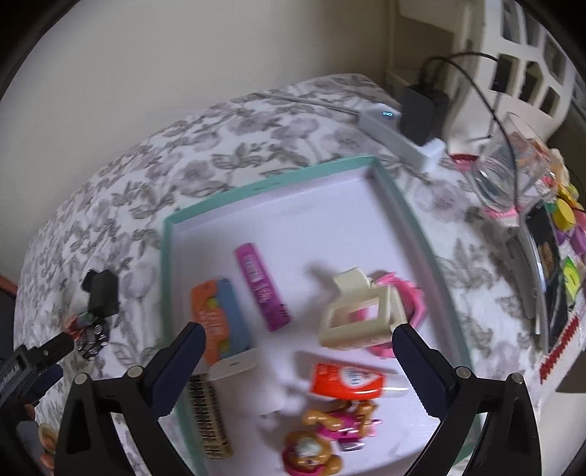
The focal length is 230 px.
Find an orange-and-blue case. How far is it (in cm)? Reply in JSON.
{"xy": [216, 322], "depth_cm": 16.3}
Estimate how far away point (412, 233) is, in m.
0.179
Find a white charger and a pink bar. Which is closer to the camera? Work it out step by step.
White charger: at (234, 366), depth: about 13.3 cm
Pink bar: at (262, 287), depth: about 18.1 cm
Compare the depths: 13.3 < 18.1
Closer to the camera: white charger
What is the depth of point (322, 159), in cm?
24.8
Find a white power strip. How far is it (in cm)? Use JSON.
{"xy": [399, 137], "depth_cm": 21.6}
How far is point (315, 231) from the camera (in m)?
0.206
